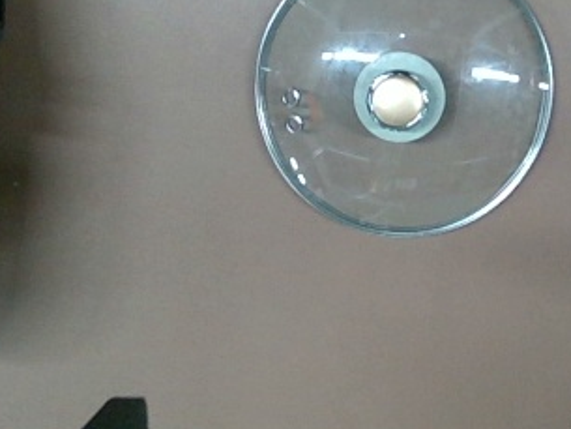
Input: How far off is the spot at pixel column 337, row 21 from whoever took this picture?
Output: 57.9cm
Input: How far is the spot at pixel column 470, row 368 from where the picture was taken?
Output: 63.0cm
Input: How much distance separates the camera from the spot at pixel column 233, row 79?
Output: 60.9cm
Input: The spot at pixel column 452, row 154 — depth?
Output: 58.7cm
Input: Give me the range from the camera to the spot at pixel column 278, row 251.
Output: 63.8cm
